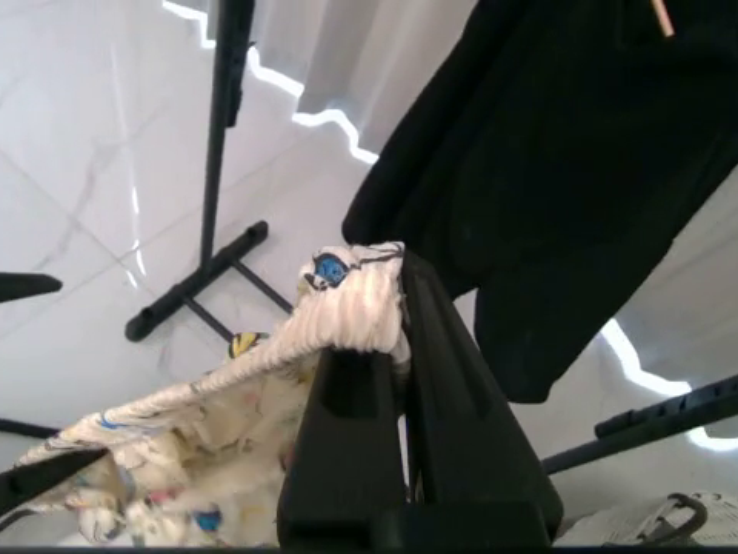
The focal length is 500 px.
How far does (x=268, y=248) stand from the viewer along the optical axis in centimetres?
117.4

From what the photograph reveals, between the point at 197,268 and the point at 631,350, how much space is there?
1.125 m

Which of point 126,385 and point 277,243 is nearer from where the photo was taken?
point 126,385

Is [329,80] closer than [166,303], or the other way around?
[166,303]

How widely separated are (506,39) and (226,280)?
0.802 m

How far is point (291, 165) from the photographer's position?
131.5cm

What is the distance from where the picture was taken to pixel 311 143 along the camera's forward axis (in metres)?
1.372

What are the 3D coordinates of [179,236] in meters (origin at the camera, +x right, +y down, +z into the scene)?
(-0.432, -0.093, 1.105)

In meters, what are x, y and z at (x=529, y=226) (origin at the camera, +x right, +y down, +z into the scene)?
(0.134, -0.042, 0.423)

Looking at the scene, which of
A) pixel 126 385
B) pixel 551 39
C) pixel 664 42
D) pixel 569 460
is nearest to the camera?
pixel 664 42

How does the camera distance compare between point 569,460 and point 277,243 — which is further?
point 277,243

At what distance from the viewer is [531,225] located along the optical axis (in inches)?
16.60

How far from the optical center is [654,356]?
53.11 inches

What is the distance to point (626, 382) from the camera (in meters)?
1.296

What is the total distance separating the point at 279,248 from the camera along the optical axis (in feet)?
3.884

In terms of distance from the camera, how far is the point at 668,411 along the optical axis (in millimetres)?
590

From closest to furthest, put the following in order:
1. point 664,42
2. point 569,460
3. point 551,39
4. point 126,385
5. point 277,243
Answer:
1. point 664,42
2. point 551,39
3. point 569,460
4. point 126,385
5. point 277,243

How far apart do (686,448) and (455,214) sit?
112.3cm

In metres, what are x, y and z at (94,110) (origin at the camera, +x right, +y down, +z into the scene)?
(-0.687, -0.418, 1.197)

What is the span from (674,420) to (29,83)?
1476mm

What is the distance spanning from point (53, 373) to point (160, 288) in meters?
0.257

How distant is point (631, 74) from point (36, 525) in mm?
805

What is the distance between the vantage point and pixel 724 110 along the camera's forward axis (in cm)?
28.4
